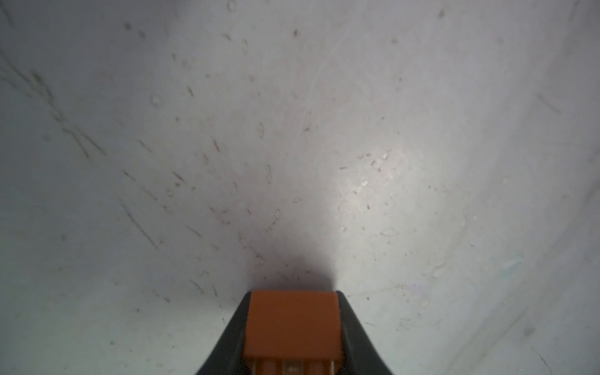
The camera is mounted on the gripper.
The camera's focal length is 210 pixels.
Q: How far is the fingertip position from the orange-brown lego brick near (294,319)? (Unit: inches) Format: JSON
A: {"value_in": 0.9}
